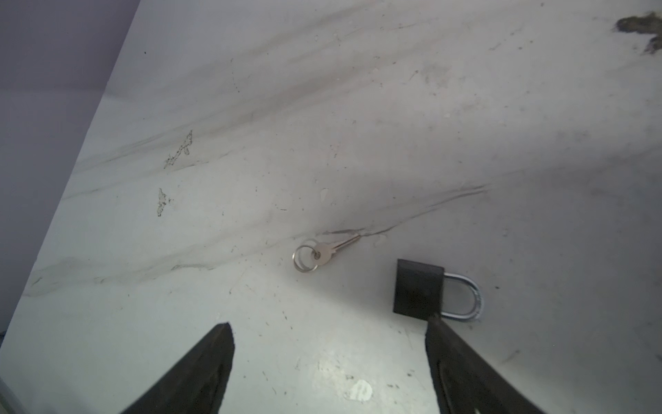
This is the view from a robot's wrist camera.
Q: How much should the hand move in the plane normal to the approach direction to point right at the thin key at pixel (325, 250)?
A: 0.001 m right / 0.025 m down
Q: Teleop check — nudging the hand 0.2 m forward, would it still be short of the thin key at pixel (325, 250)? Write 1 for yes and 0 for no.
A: 0
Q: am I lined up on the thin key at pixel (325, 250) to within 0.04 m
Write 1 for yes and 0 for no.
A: 1
